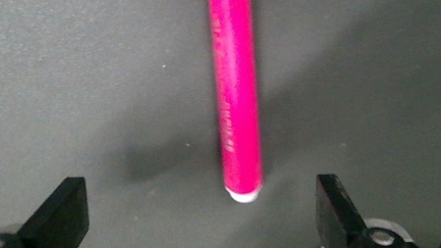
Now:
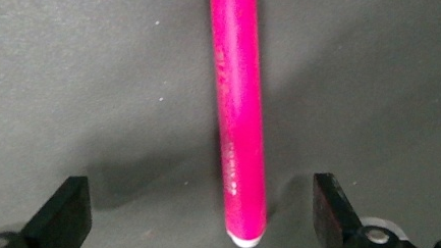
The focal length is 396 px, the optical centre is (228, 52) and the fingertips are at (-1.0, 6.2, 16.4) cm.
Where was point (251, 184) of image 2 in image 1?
[246, 142]
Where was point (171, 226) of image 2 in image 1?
[175, 188]
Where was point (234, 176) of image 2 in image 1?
[231, 134]
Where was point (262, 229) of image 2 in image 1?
[258, 185]
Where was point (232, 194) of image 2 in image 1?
[230, 151]
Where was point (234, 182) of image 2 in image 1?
[231, 140]
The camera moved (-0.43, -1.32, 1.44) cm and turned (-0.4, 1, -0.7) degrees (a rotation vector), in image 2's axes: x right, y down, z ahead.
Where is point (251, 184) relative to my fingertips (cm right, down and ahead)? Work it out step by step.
In image 1: (246, 142)
Lens distortion: small
With the camera's turn undone = (246, 142) rotated by (0.4, -1, 0.7) degrees = (238, 139)
Disparity in y = 139 - 184 = -45 px
Pixels from centre = 139 - 52 = 87 px
Depth = (focal length · move down - pixels from centre · move ahead) / disparity = (396 · (-1.32) - 87 · 1.44) / (-45) = (-522.72 - 125.28) / (-45) = -648 / (-45) = 14.4 cm
Right of the camera = (x - centre x) · depth / focal length = (251 - 228) · 14.4 / 396 = 0.8 cm
Down from the camera = (y - centre y) · depth / focal length = (184 - 52) · 14.4 / 396 = 4.8 cm
From the fingertips = (right, down, depth) - fingertips = (0.8, 4.8, 14.4) - (-1.0, 6.2, 16.4) = (1.8, -1.4, -2.0) cm
Is that point where the fingertips would close? maybe
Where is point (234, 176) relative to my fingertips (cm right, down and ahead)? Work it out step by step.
In image 1: (231, 134)
Lens distortion: small
With the camera's turn undone = (231, 134) rotated by (0.4, -1, 0.7) degrees = (223, 131)
Disparity in y = 131 - 176 = -45 px
Pixels from centre = 131 - 52 = 79 px
Depth = (focal length · move down - pixels from centre · move ahead) / disparity = (396 · (-1.32) - 79 · 1.44) / (-45) = (-522.72 - 113.76) / (-45) = -636.48 / (-45) = 14.1 cm
Right of the camera = (x - centre x) · depth / focal length = (234 - 228) · 14.1 / 396 = 0.2 cm
Down from the camera = (y - centre y) · depth / focal length = (176 - 52) · 14.1 / 396 = 4.4 cm
From the fingertips = (right, down, depth) - fingertips = (0.2, 4.4, 14.1) - (-1.0, 6.2, 16.4) = (1.2, -1.8, -2.3) cm
Is that point where the fingertips would close? no
